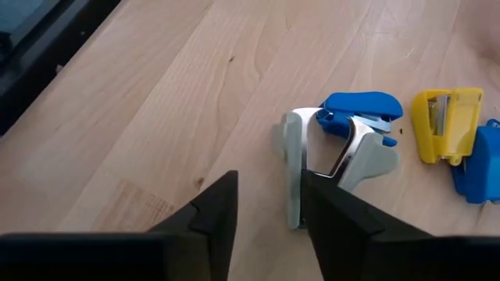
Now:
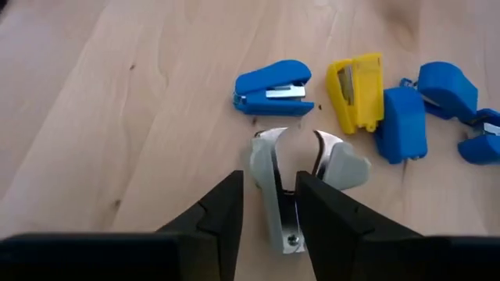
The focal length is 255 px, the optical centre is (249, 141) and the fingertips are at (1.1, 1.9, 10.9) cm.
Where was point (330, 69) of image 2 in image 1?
[420, 96]
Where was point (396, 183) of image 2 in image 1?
[469, 224]
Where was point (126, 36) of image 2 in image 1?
[230, 29]
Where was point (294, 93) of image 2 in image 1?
[379, 125]
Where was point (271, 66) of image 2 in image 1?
[364, 93]
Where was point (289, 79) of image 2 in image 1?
[379, 111]
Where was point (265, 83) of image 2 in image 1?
[355, 108]
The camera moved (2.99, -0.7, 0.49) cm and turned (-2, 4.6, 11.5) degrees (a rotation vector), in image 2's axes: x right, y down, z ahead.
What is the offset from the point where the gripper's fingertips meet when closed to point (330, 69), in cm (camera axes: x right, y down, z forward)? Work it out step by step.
Match in image 1: (420, 96)
Lens distortion: small
Without the rotation = (420, 96) rotated by (2, -4.6, -11.5) degrees = (381, 59)
Parallax in x = 381 - 330 = 51 px
Pixels from centre = 381 - 249 = 132 px
Depth = (focal length · move right - pixels from centre · move ahead) / parallax = (255 · 2.99 - 132 · 0.49) / 51 = (762.45 - 64.68) / 51 = 697.77 / 51 = 13.7 cm
Right of the camera = (x - centre x) · depth / focal length = (330 - 249) · 13.7 / 255 = 4.4 cm
Down from the camera = (y - centre y) · depth / focal length = (69 - 141) · 13.7 / 255 = -3.9 cm
From the fingertips = (right, down, depth) - fingertips = (4.4, -3.9, 13.7) - (1.1, 1.9, 10.9) = (3.3, -5.8, 2.8) cm
Between the fingers? no
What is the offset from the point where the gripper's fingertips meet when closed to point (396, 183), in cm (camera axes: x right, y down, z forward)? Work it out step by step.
Match in image 1: (469, 224)
Lens distortion: small
Without the rotation = (469, 224) rotated by (2, -4.6, -11.5) degrees = (444, 169)
Parallax in x = 444 - 396 = 48 px
Pixels from centre = 444 - 249 = 195 px
Depth = (focal length · move right - pixels from centre · move ahead) / parallax = (255 · 2.99 - 195 · 0.49) / 48 = (762.45 - 95.55) / 48 = 666.9 / 48 = 13.9 cm
Right of the camera = (x - centre x) · depth / focal length = (396 - 249) · 13.9 / 255 = 8.0 cm
Down from the camera = (y - centre y) · depth / focal length = (183 - 141) · 13.9 / 255 = 2.3 cm
From the fingertips = (right, down, depth) - fingertips = (8.0, 2.3, 13.9) - (1.1, 1.9, 10.9) = (6.9, 0.4, 3.0) cm
Between the fingers? no
